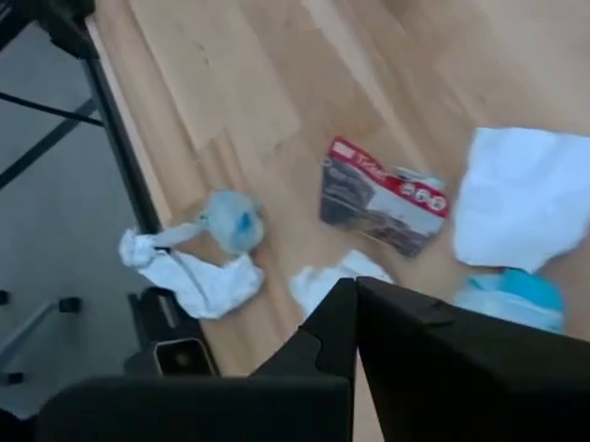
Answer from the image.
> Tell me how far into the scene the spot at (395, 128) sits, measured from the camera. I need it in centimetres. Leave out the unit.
25.4
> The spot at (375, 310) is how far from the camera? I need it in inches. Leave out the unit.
3.2
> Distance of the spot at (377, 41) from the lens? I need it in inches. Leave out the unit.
10.6
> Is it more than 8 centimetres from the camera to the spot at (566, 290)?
yes
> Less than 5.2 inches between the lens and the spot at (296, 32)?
no
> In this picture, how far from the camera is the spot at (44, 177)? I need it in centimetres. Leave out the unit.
165.6
